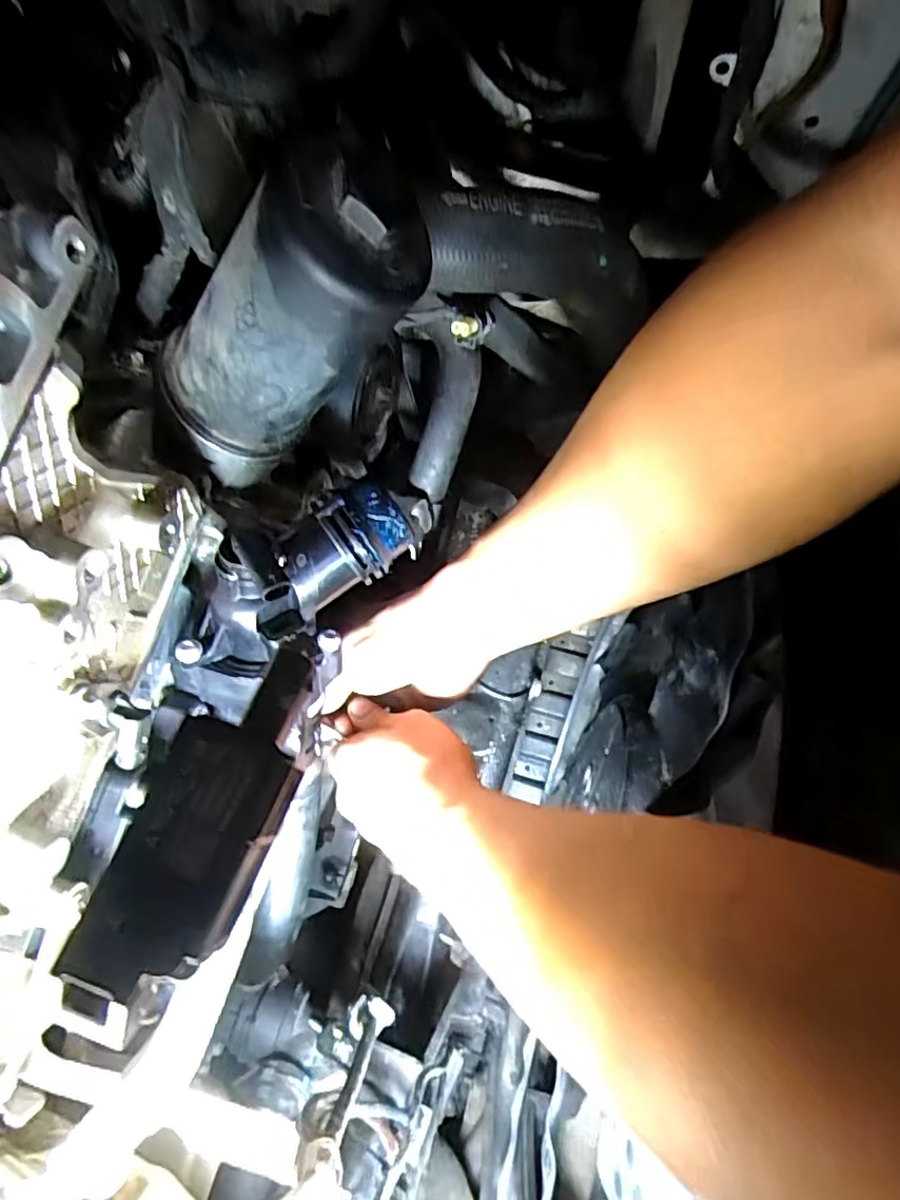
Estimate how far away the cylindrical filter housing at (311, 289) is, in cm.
25.6
